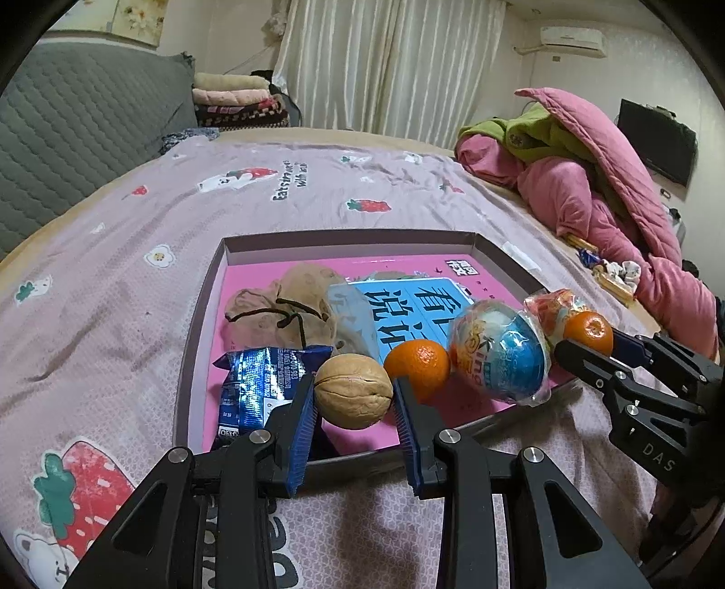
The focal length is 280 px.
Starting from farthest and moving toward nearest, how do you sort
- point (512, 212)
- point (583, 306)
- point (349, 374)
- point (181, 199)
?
point (512, 212) → point (181, 199) → point (583, 306) → point (349, 374)

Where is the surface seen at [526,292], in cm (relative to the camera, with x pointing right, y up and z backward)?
(17.9, 1.9, -25.9)

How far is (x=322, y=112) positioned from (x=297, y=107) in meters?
0.285

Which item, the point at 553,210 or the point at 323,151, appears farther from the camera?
the point at 323,151

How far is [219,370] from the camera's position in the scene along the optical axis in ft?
0.532

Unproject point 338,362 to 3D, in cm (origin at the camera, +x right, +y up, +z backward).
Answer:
(-0.8, -2.1, -11.2)

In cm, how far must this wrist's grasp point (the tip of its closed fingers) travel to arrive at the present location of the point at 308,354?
2.8

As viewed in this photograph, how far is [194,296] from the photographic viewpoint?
0.712 feet

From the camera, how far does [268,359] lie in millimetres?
129

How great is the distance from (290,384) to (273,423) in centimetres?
3.9

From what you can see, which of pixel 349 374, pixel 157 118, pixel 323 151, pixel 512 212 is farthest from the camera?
pixel 157 118

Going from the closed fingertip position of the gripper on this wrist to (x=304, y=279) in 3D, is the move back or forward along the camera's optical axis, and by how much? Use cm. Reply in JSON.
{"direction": "forward", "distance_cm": 4.9}

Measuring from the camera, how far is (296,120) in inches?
78.74

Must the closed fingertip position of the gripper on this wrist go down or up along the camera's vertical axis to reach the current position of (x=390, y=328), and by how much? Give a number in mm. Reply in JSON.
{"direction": "up", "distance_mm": 21}

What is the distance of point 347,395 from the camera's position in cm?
10.2

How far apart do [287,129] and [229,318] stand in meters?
1.430

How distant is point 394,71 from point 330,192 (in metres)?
2.494

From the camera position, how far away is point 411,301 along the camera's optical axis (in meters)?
0.244

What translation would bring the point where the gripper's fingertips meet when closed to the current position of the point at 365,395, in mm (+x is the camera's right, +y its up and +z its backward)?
(3, 3, 28)

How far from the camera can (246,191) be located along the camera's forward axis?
41.3cm

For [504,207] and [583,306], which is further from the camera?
[504,207]

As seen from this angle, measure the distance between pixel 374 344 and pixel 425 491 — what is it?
0.397 ft

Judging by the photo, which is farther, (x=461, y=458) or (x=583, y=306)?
(x=583, y=306)

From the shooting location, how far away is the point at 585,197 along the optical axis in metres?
0.449

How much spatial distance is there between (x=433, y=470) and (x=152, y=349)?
0.206m

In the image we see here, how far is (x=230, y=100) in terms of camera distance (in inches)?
47.88

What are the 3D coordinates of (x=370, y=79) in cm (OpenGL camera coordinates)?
(11.9, 213.5, -192.7)
